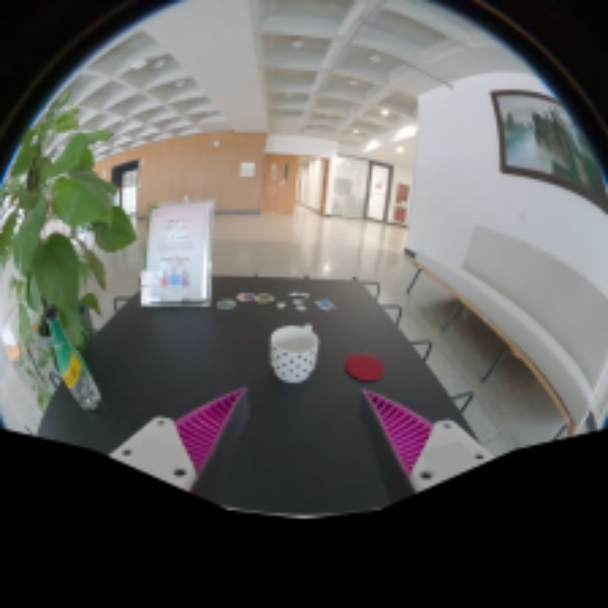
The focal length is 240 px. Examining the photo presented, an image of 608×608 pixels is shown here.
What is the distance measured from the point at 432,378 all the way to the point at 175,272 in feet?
2.54

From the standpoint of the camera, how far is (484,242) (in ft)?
5.30

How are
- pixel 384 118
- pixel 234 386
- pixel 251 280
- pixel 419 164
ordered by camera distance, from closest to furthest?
1. pixel 234 386
2. pixel 251 280
3. pixel 419 164
4. pixel 384 118

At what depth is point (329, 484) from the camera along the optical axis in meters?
0.26

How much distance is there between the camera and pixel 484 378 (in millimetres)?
936

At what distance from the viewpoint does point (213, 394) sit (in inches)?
15.33

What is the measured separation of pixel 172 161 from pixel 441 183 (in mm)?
7825

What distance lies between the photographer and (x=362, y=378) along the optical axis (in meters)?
0.47

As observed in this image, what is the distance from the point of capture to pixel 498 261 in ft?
4.75

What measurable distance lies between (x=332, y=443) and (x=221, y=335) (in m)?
0.38

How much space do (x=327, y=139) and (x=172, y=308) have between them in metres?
8.12

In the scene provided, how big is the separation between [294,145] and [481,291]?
761.4cm

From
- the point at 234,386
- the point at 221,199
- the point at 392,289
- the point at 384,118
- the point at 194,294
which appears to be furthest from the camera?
the point at 221,199

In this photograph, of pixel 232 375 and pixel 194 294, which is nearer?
pixel 232 375

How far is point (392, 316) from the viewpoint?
1.61 m

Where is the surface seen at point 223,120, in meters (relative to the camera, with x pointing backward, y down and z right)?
(-4.867, -5.140, -2.265)

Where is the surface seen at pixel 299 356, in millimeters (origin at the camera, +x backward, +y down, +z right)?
(-408, 93, -8)

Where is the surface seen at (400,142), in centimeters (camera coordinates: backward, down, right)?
(-515.4, -456.3, 272.3)

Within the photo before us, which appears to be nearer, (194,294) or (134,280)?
(194,294)

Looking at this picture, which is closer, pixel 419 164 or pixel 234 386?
pixel 234 386

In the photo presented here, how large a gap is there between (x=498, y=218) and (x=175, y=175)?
8478 millimetres

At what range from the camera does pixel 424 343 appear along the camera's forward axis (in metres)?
0.62

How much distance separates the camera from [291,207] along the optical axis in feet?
24.98
